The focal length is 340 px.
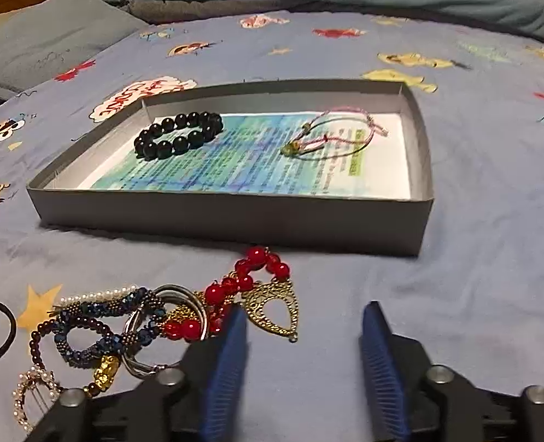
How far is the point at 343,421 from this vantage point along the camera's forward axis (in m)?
0.10

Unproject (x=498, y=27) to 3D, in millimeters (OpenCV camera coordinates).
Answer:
(730, -658, 790)

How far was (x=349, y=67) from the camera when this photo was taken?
0.45 metres

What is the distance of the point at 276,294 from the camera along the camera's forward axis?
0.506 feet

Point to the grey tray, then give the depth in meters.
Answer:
[228, 222], 0.180 meters

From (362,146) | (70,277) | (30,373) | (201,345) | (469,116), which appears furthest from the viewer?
(469,116)

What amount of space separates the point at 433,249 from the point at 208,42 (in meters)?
0.73

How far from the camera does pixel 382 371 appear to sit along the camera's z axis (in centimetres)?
8.9

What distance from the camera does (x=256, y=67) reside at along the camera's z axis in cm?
49.1

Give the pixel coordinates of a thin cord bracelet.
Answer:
[333,134]

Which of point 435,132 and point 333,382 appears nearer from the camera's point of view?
point 333,382

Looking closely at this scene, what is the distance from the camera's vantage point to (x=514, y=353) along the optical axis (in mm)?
107

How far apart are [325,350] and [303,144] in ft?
0.61

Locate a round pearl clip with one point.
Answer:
[31,391]

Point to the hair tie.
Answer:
[2, 337]

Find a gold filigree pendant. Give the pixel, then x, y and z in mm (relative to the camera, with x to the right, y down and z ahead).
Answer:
[275,309], at (1, 40, 148)

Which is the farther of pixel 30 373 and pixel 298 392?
pixel 30 373

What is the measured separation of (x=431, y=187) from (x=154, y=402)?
0.15m

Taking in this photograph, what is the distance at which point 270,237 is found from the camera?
179mm

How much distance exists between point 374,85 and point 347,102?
0.101ft

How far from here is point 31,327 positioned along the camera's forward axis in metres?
0.16

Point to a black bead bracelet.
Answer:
(178, 136)

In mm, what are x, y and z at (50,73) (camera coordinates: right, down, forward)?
(-580, -380, 667)
